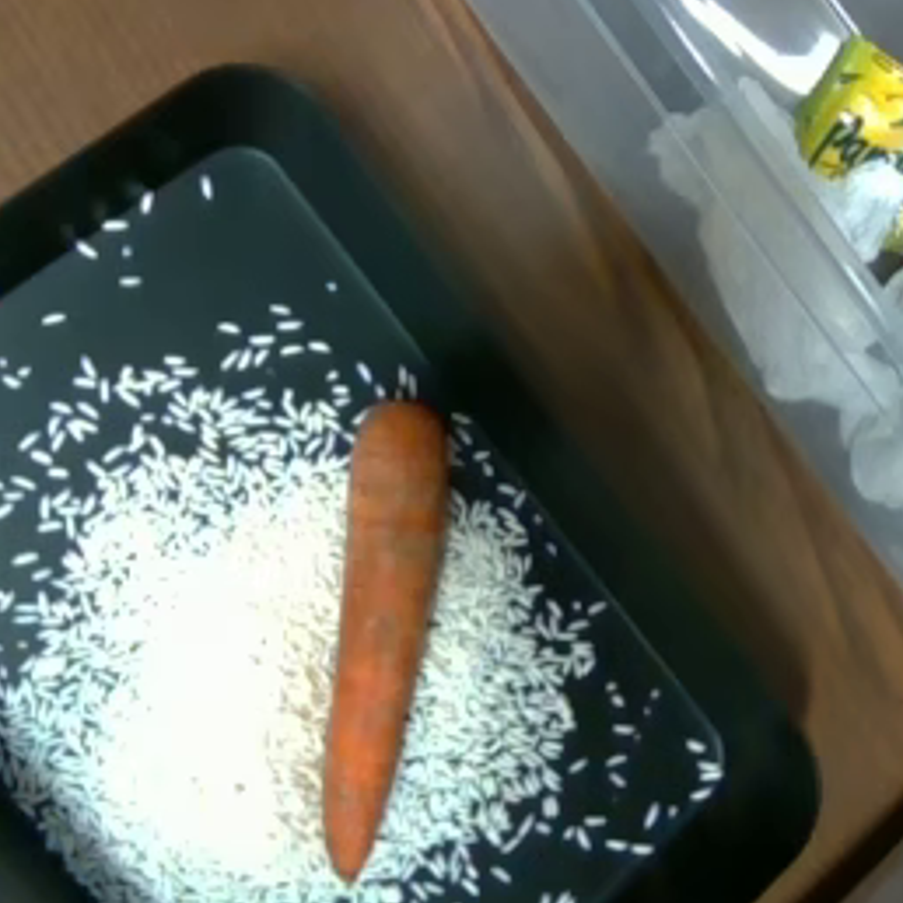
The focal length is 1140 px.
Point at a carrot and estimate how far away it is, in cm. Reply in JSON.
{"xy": [393, 547], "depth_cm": 31.1}
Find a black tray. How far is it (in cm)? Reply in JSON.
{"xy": [236, 127], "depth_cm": 33.4}
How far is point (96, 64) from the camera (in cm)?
33.3
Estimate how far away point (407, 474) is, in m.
0.313
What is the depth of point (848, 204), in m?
0.353
